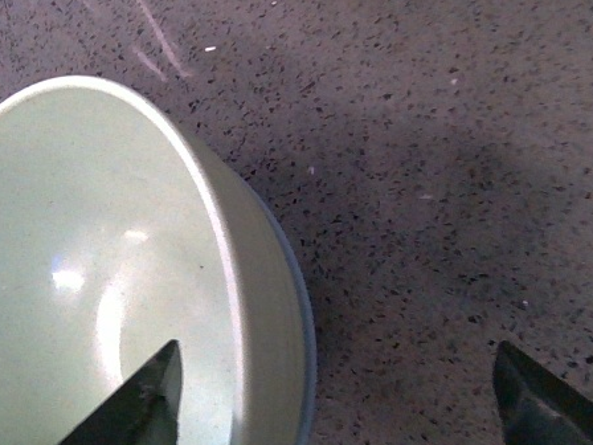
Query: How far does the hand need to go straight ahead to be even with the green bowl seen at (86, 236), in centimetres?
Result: Approx. 8.2 centimetres
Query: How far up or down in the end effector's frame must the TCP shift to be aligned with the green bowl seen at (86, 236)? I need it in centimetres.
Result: Down by 2.2 centimetres
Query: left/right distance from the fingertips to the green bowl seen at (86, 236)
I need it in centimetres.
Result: Left by 7.7 centimetres
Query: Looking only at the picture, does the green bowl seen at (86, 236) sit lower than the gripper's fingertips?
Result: No
